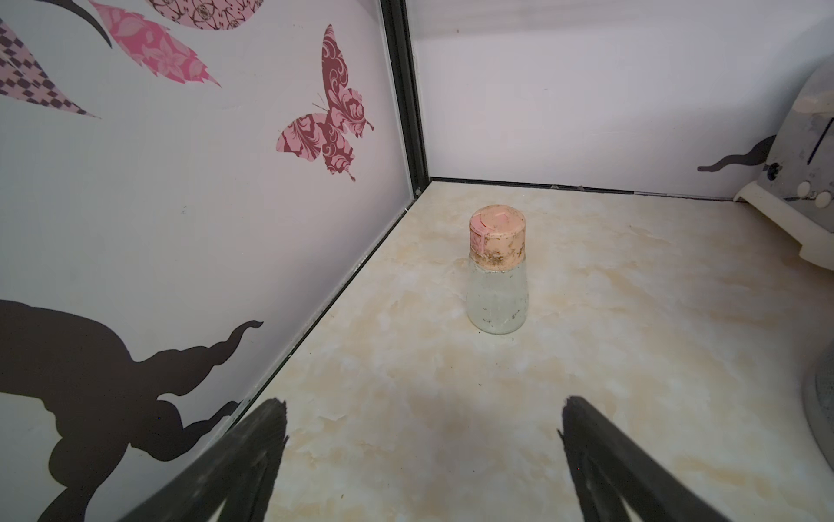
Width of the cork flask please.
Answer:
4.8 cm.
What size is the cork flask along its longest edge?
Answer:
11.6 cm.
